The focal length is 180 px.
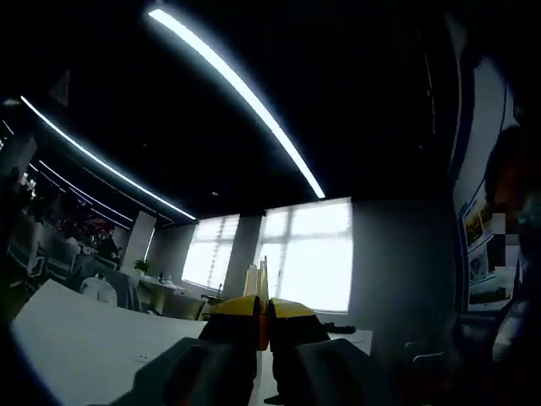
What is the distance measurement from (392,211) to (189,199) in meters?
4.129

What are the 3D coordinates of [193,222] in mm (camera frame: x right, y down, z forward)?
(-2138, 231, 4838)

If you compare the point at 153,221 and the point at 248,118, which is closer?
the point at 248,118

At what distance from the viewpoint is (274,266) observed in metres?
2.931

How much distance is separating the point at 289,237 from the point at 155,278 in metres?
2.908

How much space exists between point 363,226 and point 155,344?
2.655m

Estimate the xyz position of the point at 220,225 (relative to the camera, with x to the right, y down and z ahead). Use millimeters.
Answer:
(-1135, 254, 4188)

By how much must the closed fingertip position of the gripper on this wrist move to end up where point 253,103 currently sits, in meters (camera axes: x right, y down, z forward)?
(-0.124, -1.024, 1.226)

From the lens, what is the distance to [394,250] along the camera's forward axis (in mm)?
1913

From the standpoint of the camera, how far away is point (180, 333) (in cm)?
71.5

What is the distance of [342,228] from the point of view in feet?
8.311

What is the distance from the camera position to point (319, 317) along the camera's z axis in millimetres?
2124

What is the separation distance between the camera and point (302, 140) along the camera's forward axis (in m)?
2.124

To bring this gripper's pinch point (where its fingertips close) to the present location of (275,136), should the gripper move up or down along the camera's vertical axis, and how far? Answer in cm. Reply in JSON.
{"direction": "up", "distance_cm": 84.5}

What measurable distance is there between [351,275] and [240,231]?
2338 mm

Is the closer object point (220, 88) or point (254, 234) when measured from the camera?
point (220, 88)

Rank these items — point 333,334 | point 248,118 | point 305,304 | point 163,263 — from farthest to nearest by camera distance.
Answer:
point 163,263 > point 305,304 > point 248,118 > point 333,334

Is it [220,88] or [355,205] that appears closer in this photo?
[220,88]

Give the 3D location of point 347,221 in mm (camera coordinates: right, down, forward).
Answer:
(1211, 97, 2547)

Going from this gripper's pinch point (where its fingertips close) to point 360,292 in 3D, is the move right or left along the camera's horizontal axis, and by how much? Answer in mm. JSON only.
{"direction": "right", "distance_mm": 1225}

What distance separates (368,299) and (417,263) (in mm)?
800

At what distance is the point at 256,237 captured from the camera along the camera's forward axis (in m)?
3.373

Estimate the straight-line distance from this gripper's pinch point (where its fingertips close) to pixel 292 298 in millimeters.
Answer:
2689

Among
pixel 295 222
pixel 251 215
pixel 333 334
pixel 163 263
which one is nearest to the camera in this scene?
pixel 333 334

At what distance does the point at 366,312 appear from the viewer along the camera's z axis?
1795 millimetres

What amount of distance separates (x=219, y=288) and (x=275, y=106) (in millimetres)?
3255

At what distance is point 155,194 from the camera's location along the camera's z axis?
3.591 meters
